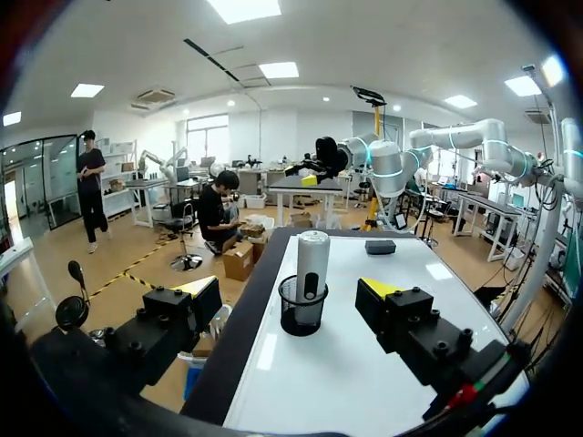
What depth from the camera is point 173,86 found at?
2.620 meters

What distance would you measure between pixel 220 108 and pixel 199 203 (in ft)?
13.157

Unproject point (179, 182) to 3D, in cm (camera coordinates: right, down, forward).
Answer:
(-163.3, -44.6, 248.8)

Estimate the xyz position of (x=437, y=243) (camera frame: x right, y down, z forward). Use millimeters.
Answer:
(2243, 471, 2288)

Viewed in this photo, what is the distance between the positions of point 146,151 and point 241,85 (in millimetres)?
2264

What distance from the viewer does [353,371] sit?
8.71 inches

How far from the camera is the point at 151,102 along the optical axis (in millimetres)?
3057

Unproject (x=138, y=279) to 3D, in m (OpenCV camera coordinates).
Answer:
(-1.552, 0.680, 1.430)

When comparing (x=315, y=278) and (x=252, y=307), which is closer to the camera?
(x=315, y=278)

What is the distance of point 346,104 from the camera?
411.8cm

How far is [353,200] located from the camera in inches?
183.72

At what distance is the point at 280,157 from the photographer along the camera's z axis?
5158 mm

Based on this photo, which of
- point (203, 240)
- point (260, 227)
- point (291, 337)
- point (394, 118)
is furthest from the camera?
point (394, 118)

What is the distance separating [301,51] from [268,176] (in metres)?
2.771

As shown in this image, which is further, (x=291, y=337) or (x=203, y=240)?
(x=203, y=240)

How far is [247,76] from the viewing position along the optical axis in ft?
9.148

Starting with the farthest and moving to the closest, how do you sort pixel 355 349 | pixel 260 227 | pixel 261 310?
pixel 260 227 → pixel 261 310 → pixel 355 349

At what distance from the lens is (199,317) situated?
0.077m

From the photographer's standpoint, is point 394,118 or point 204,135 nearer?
point 394,118

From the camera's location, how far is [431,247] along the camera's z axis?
219.8 cm

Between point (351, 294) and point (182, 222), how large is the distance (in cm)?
169.6

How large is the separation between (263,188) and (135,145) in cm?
365.7

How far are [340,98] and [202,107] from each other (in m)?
3.517
